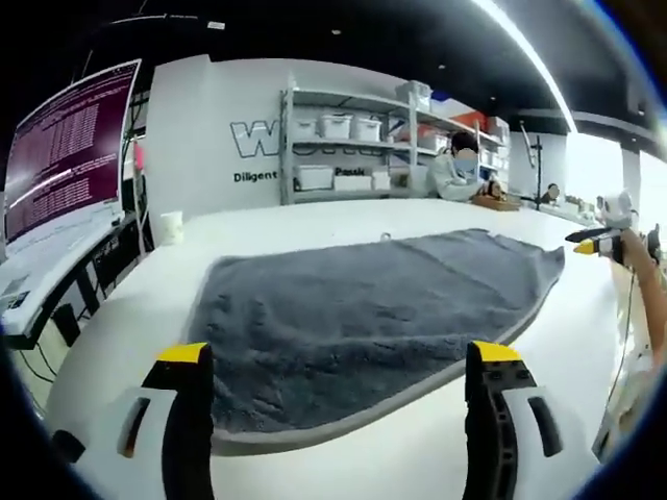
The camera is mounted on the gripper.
Question: Tell me the distance between the camera and the point at (489, 333). [metres]
Answer: The camera is separated from the point at (489, 333) by 0.18 meters.

Question: What distance separates the point at (383, 104) from the point at (436, 92)? [metres]
Answer: The distance from the point at (383, 104) to the point at (436, 92) is 1.84 meters.

Question: Would you say the point at (316, 195) or the point at (436, 92) is farther from the camera?
Answer: Between the point at (316, 195) and the point at (436, 92), the greater distance from the camera belongs to the point at (436, 92).

Question: distance camera the point at (235, 195)
[metres]
Answer: The z-distance from the camera to the point at (235, 195) is 2.37 meters.

Question: distance camera the point at (270, 195)
[metres]
Answer: The depth of the point at (270, 195) is 2.55 meters.

